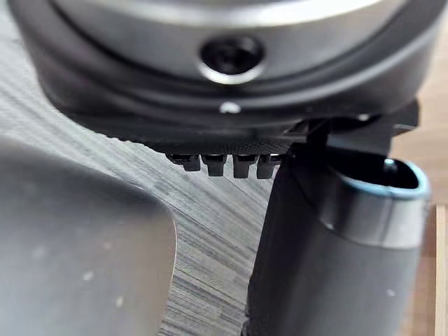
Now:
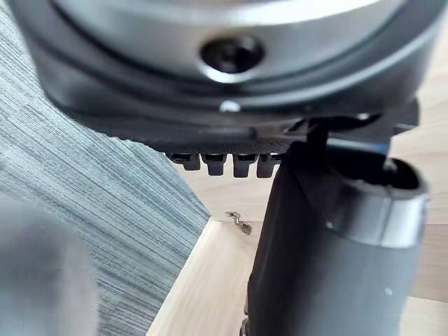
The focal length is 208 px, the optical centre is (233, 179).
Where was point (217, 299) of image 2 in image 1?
hidden
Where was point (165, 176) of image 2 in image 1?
hidden
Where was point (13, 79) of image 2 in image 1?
hidden
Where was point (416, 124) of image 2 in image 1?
on the gripper
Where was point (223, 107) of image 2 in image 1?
moved
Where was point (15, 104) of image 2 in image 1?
hidden
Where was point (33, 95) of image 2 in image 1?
hidden
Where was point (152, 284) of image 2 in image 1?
hidden
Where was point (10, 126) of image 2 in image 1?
hidden
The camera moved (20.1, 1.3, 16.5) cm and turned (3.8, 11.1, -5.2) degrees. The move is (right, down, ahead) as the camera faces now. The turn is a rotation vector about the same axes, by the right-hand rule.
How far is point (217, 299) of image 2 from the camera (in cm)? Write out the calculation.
In image 1: hidden, so can't triangulate
Depth: about 61.6 cm
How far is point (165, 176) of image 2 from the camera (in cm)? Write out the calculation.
In image 1: hidden, so can't triangulate
Depth: about 59.4 cm
